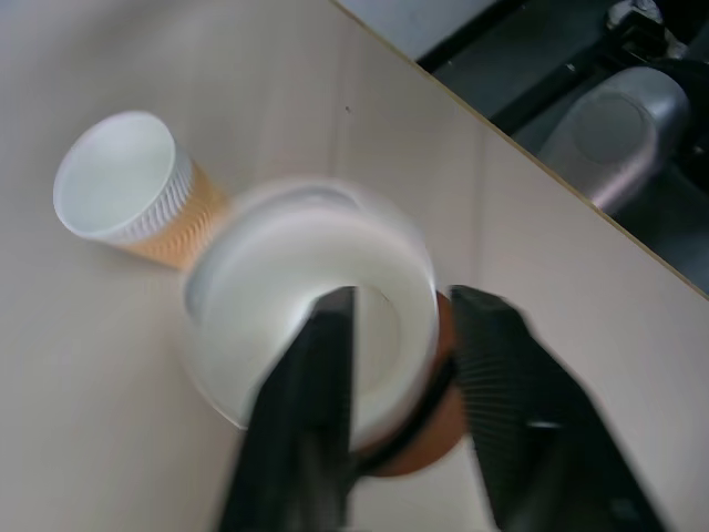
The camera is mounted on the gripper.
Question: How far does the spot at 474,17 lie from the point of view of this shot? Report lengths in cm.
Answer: 100.2

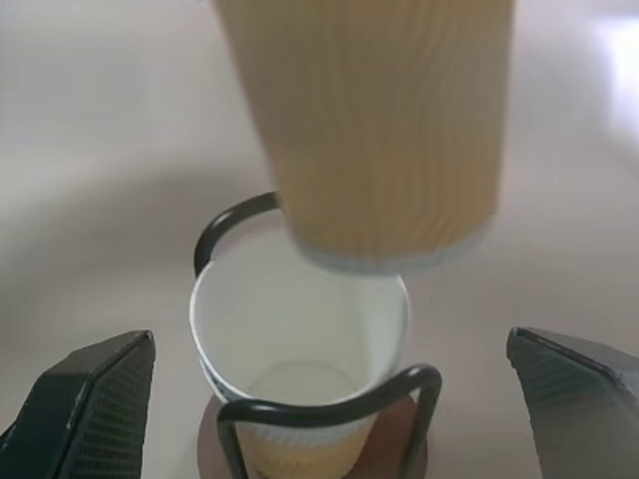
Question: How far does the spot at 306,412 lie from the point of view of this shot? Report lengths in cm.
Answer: 17.5

